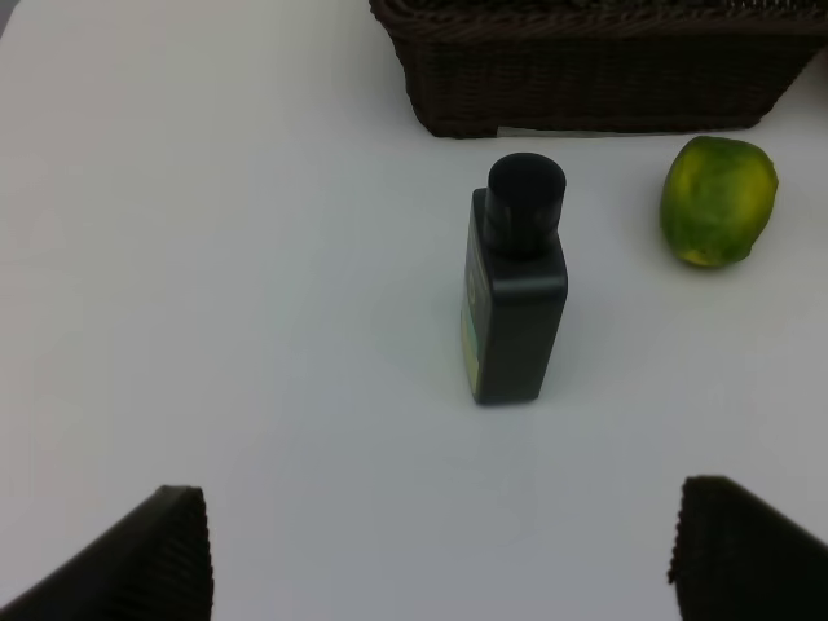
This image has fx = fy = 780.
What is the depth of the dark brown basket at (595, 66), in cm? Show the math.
True size ≈ 24.4 cm
Opposite edges: (403, 69), (802, 69)
Size in the image = 802 − 403 = 399 px
Distance = focal length × true size ÷ size in the image = 780 × 24.4 ÷ 399 = 47.7 cm
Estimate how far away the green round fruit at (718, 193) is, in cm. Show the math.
True size ≈ 7.6 cm
Opposite edges: (701, 267), (731, 140)
Size in the image = √((731 − 701)² + (267 − 140)²) = 130 px
Distance = focal length × true size ÷ size in the image = 780 × 7.6 ÷ 130 = 45.6 cm
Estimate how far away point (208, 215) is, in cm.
48.9
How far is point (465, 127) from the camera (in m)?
0.52
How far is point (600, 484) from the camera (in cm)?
38.8
